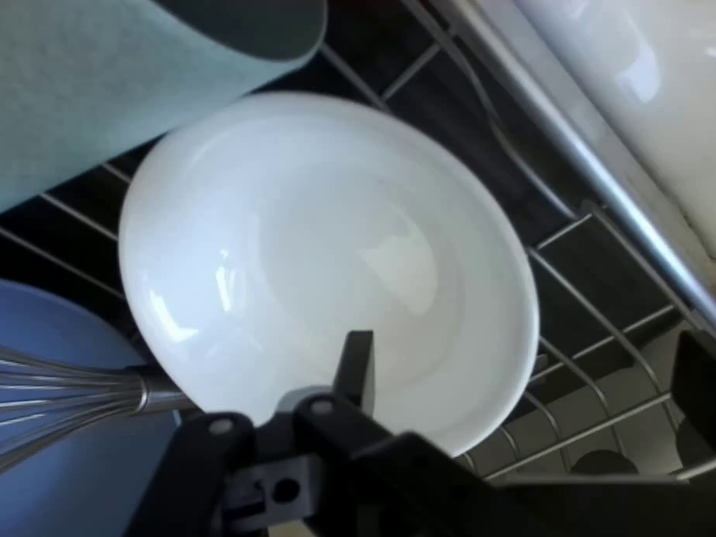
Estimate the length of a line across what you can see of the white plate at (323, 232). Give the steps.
True size ≈ 13.4 cm
Edge pixels: (119, 232), (537, 299)
Size in pixels = √((537 − 119)² + (299 − 232)²) = 423 px
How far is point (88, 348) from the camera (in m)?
0.235
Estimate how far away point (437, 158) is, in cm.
16.4
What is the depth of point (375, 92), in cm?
21.5
